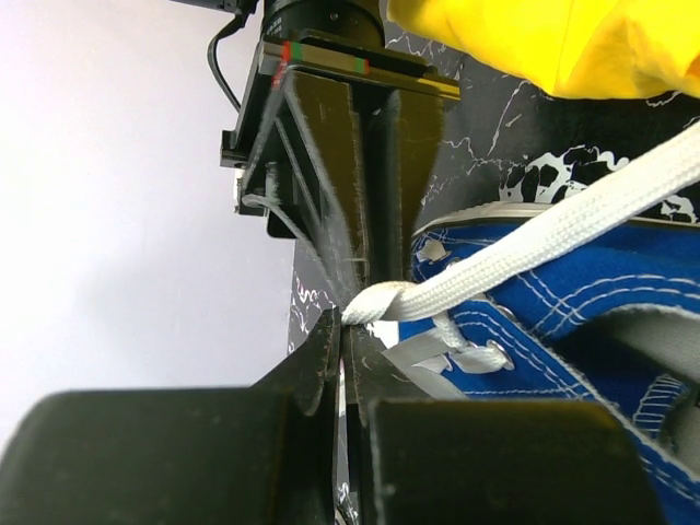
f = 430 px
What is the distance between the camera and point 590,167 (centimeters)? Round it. Approx. 16 cm
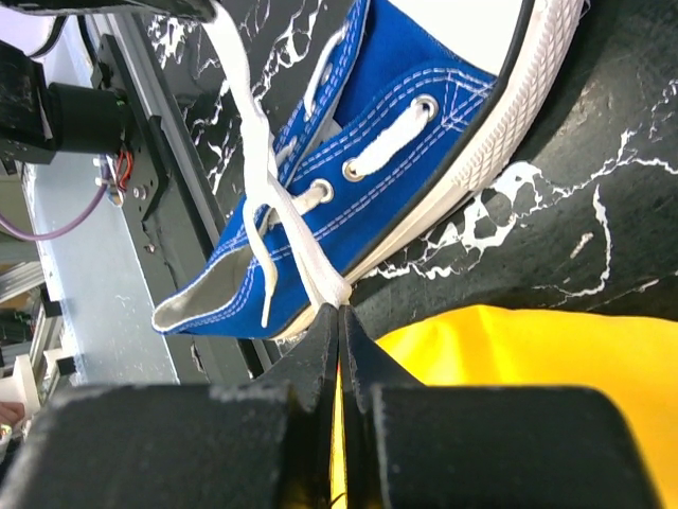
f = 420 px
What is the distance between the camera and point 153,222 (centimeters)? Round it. Approx. 41 cm
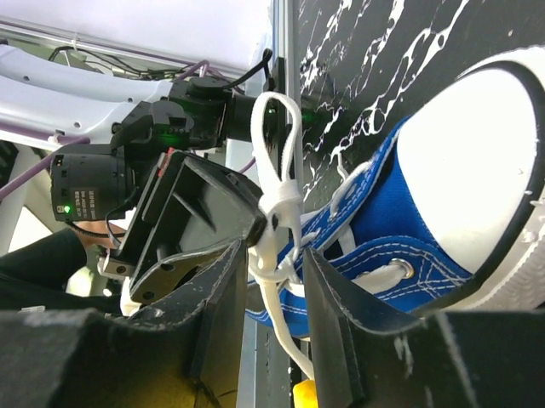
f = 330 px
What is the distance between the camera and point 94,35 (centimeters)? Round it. Approx. 71 cm
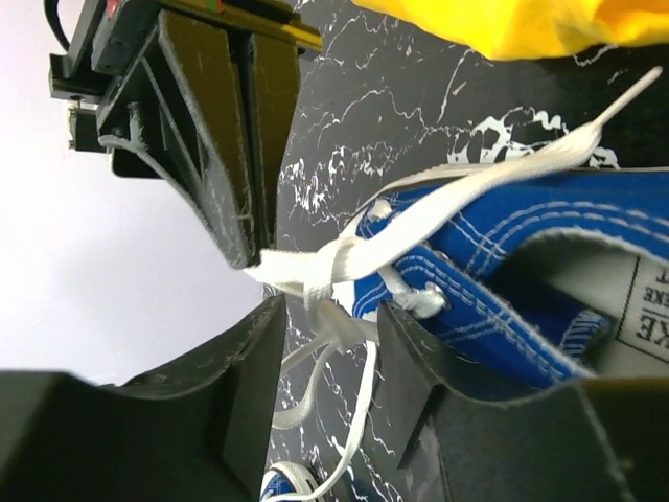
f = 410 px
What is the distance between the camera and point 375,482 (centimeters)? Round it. Approx. 28 cm
